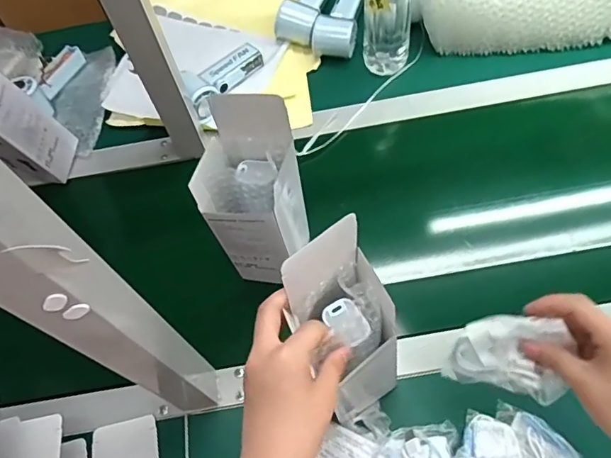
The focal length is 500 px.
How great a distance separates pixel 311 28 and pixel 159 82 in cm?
27.1

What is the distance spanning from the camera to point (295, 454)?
31.7 centimetres

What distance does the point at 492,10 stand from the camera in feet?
2.218

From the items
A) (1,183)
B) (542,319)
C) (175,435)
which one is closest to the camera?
(1,183)

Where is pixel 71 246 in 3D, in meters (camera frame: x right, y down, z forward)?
(-0.128, 0.009, 0.272)

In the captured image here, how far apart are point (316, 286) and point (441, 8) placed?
49.1cm

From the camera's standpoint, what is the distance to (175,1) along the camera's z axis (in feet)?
2.654

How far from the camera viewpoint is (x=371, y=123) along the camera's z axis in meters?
0.719

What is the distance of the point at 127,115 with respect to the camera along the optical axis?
0.738 m

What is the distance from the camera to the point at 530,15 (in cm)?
68.7

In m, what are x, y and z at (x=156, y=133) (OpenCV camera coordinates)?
(-0.219, -0.140, 0.732)

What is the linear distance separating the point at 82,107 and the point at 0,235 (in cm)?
61.0

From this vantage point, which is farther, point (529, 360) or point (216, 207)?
point (216, 207)

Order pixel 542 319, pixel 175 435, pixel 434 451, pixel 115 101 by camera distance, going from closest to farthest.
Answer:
pixel 542 319 → pixel 434 451 → pixel 175 435 → pixel 115 101

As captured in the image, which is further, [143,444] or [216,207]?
[143,444]

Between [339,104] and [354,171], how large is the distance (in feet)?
1.491

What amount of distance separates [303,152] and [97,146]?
0.987ft

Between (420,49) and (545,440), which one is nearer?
(545,440)

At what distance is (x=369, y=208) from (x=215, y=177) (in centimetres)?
77.7

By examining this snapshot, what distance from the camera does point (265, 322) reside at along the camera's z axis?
1.166 ft

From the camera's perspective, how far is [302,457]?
1.045 ft

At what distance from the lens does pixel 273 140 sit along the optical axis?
0.463 meters

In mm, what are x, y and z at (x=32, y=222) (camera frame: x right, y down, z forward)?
(-128, -3, 234)
